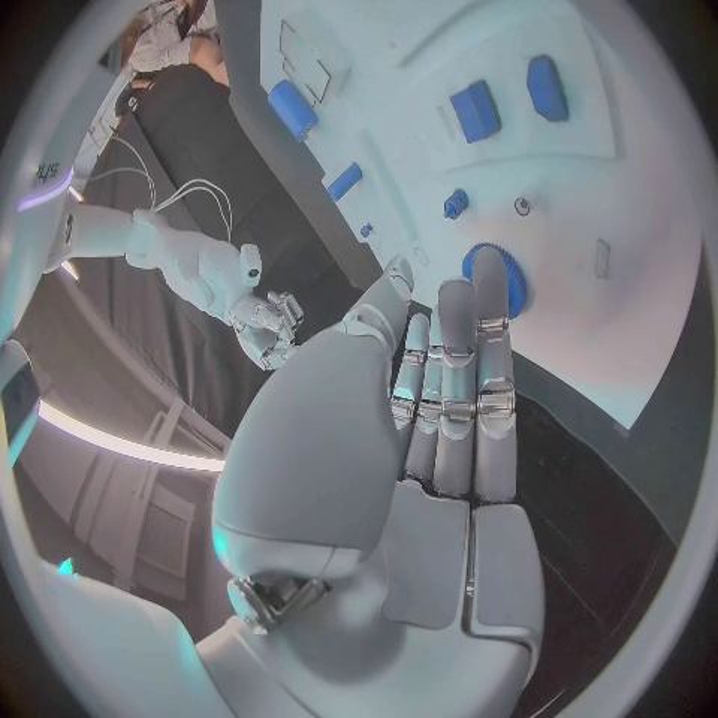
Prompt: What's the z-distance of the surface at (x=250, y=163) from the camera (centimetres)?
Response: 91.5 cm

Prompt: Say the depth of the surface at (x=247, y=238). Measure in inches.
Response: 39.7 in

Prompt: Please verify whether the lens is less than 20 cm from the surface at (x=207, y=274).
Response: no

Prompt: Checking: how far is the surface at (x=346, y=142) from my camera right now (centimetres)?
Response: 17.6 cm

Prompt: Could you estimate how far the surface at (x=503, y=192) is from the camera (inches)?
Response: 3.6 in

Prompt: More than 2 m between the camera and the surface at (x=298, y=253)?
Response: no

